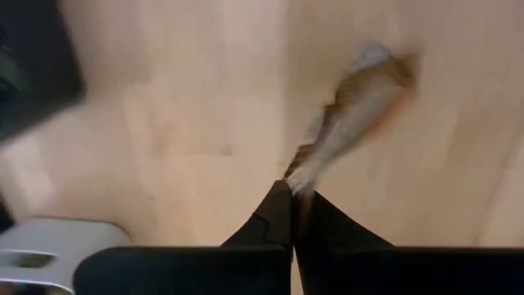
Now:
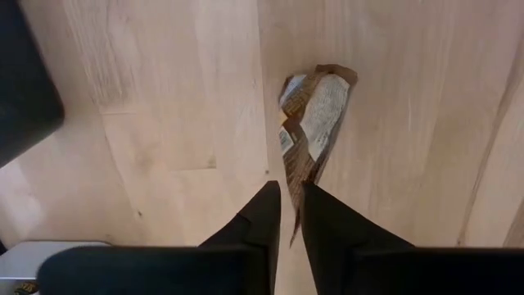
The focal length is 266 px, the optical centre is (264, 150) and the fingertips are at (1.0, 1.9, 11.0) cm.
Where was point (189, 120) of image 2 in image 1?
[209, 106]
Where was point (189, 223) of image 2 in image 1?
[200, 209]
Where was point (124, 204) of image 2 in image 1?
[137, 187]
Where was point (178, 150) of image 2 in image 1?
[195, 135]
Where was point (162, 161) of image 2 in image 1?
[178, 145]
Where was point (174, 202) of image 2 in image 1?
[187, 188]
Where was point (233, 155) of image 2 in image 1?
[250, 143]
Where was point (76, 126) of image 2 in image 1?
[95, 105]
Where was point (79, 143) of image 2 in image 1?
[97, 123]
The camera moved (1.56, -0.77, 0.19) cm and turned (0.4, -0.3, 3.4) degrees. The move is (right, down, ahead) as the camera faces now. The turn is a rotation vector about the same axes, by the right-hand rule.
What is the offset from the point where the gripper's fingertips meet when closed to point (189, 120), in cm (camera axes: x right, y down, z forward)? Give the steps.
Match in image 1: (209, 106)
Lens distortion: small
With the camera's turn undone = (209, 106) rotated by (-0.4, 0.3, -3.4) degrees = (208, 111)
Disparity in x = 208 - 189 = 19 px
Pixels from centre = 208 - 264 = -56 px
Depth = (focal length * move right - pixels from centre * move ahead) / disparity = (266 * 1.56 - (-56) * 0.19) / 19 = (414.96 - (-10.64)) / 19 = 425.6 / 19 = 22.4 cm
Right of the camera = (x - centre x) * depth / focal length = (189 - 264) * 22.4 / 266 = -6.3 cm
Down from the camera = (y - centre y) * depth / focal length = (120 - 150) * 22.4 / 266 = -2.5 cm
From the fingertips = (right, down, depth) - fingertips = (-6.3, -2.5, 22.4) - (1.0, 1.9, 11.0) = (-7.3, -4.4, 11.4) cm
Would closing now pinch that exact spot? no
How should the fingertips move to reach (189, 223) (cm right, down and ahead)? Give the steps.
Match in image 1: (200, 209)
Lens distortion: small
With the camera's turn undone = (200, 209) rotated by (-0.4, 0.3, -3.4) degrees = (205, 215)
Disparity in x = 205 - 189 = 16 px
Pixels from centre = 205 - 264 = -59 px
Depth = (focal length * move right - pixels from centre * move ahead) / disparity = (266 * 1.56 - (-59) * 0.19) / 16 = (414.96 - (-11.21)) / 16 = 426.17 / 16 = 26.6 cm
Right of the camera = (x - centre x) * depth / focal length = (189 - 264) * 26.6 / 266 = -7.5 cm
Down from the camera = (y - centre y) * depth / focal length = (223 - 150) * 26.6 / 266 = 7.3 cm
From the fingertips = (right, down, depth) - fingertips = (-7.5, 7.3, 26.6) - (1.0, 1.9, 11.0) = (-8.5, 5.4, 15.6) cm
Would closing now pinch that exact spot? no
